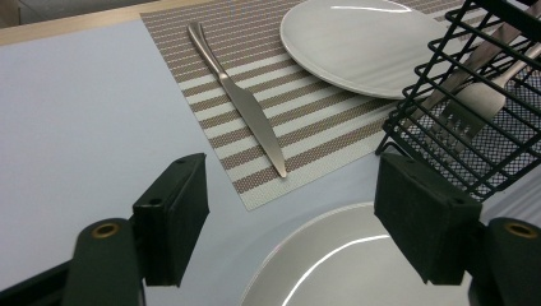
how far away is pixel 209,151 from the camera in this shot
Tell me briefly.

About 21.9 cm from the camera.

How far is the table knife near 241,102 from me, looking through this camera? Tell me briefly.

The table knife near 241,102 sits about 24.8 cm away.

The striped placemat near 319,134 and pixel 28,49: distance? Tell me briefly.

About 31.4 cm apart.

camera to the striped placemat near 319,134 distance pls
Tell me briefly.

23.5 cm from the camera.

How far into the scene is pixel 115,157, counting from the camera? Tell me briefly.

About 21.0 cm from the camera.

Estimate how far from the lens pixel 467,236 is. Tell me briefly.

Looks like 6.7 cm.

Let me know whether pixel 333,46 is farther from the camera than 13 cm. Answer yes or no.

yes

